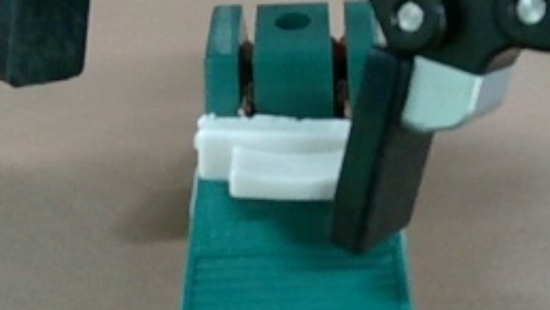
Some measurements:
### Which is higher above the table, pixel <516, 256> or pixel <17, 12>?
Pixel <17, 12> is higher.

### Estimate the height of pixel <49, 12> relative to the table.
Its height is 58mm.

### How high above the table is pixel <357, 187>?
Its height is 49mm.

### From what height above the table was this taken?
The camera is at 140mm.

